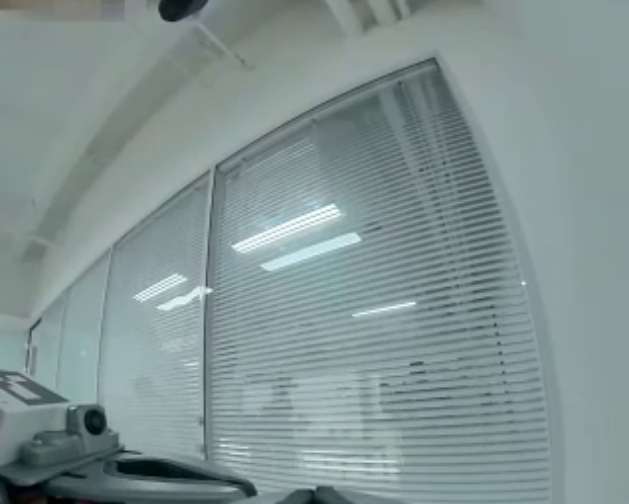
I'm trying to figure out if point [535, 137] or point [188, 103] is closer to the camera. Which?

Point [535, 137].

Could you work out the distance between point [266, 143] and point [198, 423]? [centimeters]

Approx. 123.4 cm.

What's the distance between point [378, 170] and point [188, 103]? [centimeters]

Approx. 178.3 cm.

